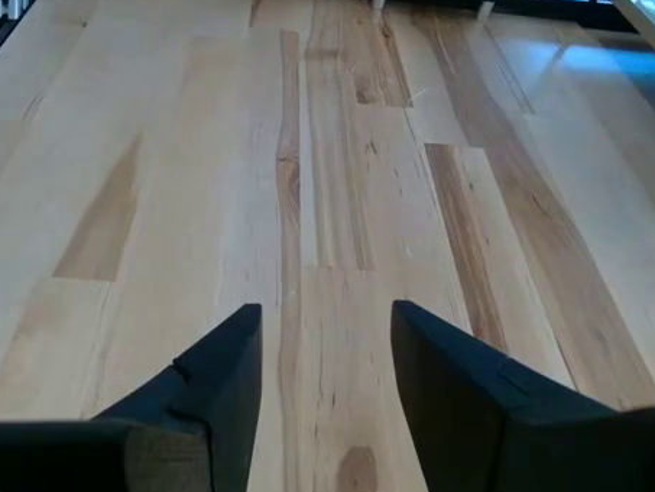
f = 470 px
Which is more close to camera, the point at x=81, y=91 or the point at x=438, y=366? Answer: The point at x=438, y=366
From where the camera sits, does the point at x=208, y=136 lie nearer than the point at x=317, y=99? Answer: Yes
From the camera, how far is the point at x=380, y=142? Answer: 33.1 centimetres
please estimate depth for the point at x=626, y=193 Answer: 33.9 centimetres
